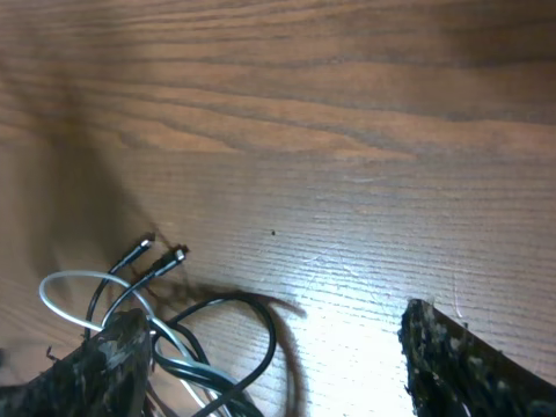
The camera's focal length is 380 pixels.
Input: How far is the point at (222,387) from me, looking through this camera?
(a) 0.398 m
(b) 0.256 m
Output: b
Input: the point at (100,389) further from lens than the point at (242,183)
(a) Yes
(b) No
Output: b
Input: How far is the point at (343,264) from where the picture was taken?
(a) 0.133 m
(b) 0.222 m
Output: b
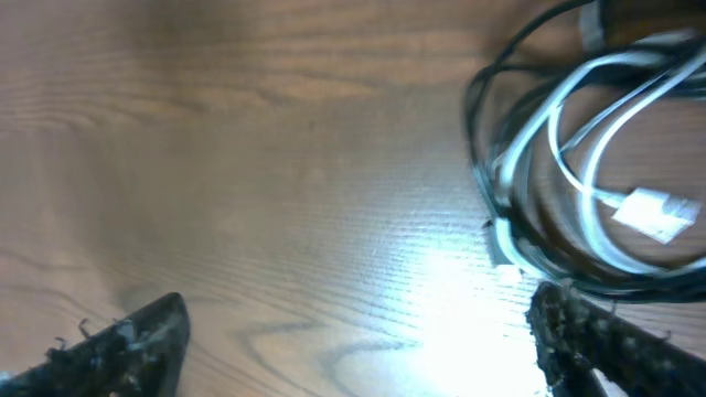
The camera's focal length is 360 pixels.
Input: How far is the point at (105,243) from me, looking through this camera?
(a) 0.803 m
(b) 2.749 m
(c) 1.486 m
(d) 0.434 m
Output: d
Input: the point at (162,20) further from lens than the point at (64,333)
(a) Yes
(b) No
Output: b
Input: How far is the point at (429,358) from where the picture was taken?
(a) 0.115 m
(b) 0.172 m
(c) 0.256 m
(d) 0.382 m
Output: c
